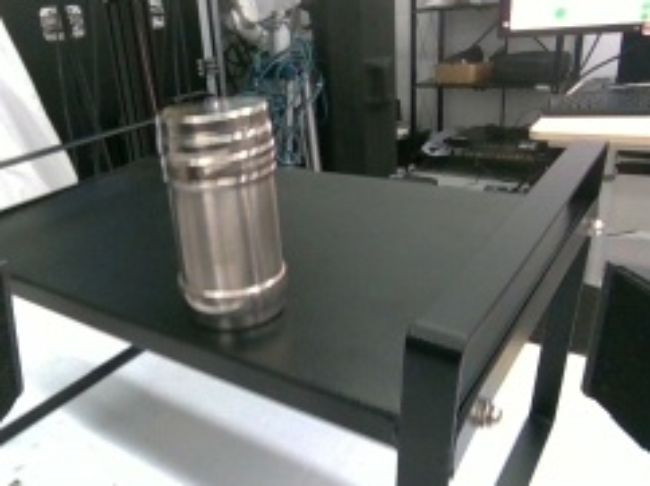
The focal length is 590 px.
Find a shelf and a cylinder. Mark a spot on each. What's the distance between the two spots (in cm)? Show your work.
Shelf: at (377, 248), depth ≈ 27.3 cm
Cylinder: at (221, 213), depth ≈ 20.1 cm
Offset in the image plane ≈ 7.1 cm
Depth offset = 27.3 − 20.1 = 7.2 cm
Total distance = √(offset in the image plane² + depth offset²) = √(7.1² + 7.2²) = 10.1 cm
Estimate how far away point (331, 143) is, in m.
2.527
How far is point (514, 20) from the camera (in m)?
1.485
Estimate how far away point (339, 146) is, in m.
2.506
